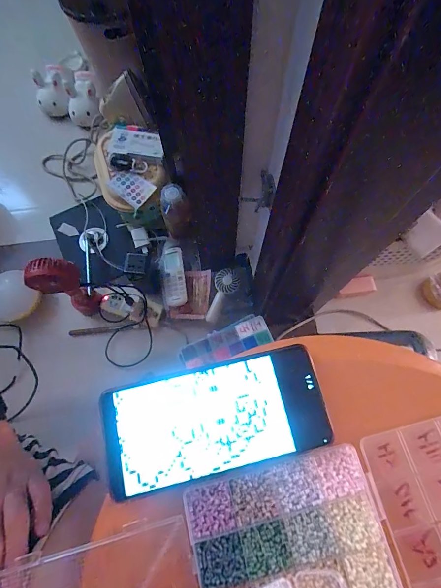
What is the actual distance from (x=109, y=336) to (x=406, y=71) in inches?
26.39

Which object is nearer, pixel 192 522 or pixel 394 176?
pixel 192 522

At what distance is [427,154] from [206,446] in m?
0.464

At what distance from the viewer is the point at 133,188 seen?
0.659m

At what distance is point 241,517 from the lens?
21.5 centimetres

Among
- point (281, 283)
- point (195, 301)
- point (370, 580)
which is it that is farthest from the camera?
point (195, 301)

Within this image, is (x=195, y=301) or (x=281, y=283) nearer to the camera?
(x=281, y=283)

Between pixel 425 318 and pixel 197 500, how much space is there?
69.9cm

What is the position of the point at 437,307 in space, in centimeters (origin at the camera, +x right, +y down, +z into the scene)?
(49.7, 3.1, 70.4)

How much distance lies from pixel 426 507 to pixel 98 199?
2.742 feet

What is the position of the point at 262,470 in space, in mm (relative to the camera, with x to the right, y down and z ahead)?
(31, 128, 224)

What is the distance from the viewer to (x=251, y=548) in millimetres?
210

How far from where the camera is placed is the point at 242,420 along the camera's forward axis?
23.3 centimetres

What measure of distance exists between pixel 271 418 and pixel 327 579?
105mm

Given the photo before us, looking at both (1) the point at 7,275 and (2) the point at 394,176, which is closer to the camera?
(2) the point at 394,176

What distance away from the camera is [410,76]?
1.133 ft

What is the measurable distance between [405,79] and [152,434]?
0.452m

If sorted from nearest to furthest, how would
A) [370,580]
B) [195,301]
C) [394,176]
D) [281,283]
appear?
1. [370,580]
2. [394,176]
3. [281,283]
4. [195,301]

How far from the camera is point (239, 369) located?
24.3 cm

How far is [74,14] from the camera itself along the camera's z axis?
667 mm

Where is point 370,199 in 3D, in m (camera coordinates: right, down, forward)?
(0.236, -0.149, 0.485)

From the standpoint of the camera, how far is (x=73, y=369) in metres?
0.673

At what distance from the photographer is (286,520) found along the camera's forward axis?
0.216 metres
